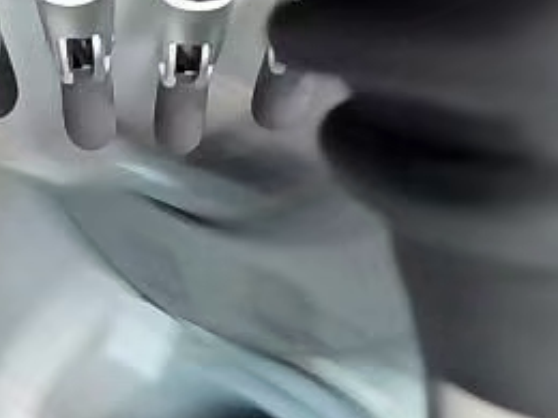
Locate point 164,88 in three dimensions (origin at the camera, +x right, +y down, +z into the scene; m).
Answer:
(-0.034, -0.035, 0.196)

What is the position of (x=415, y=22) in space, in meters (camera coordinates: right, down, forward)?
(0.013, -0.018, 0.070)

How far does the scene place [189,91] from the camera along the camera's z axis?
0.193 m

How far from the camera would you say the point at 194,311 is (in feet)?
1.161

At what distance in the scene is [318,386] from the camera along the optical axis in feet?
1.021

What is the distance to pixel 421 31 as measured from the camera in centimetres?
7.0

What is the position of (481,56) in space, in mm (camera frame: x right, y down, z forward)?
(18, -14, 68)

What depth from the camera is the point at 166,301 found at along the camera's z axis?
367mm

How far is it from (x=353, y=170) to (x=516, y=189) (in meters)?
0.018

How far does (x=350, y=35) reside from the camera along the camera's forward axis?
0.246ft

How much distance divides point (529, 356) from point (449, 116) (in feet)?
0.112

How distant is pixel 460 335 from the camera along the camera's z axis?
0.308 feet

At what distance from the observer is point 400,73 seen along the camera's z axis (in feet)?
0.241

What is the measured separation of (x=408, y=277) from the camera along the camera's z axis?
9.3 centimetres
